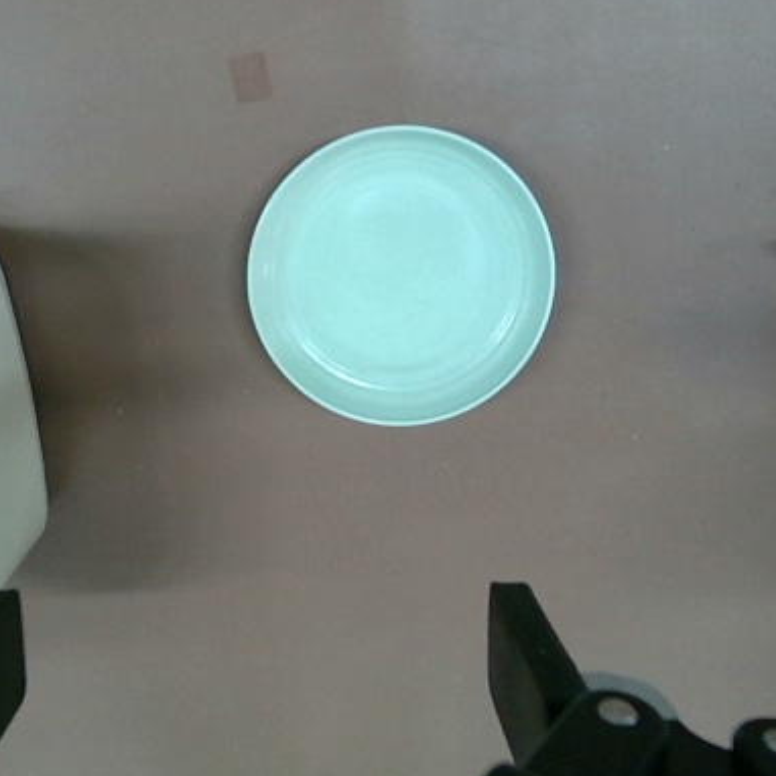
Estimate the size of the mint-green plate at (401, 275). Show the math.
Real size ~ 19.9 cm
Opposite edges: (248, 275), (555, 275)
Size in the image = 555 - 248 = 307 px
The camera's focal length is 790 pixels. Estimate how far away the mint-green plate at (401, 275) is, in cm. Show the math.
Distance from the camera = focal length * real size / size in the image = 790 * 19.9 / 307 = 51.2 cm
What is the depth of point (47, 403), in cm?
56.9
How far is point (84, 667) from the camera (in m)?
0.624
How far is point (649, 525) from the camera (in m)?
0.571
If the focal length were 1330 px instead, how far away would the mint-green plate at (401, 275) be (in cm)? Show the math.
Distance from the camera = focal length * real size / size in the image = 1330 * 19.9 / 307 = 86.2 cm
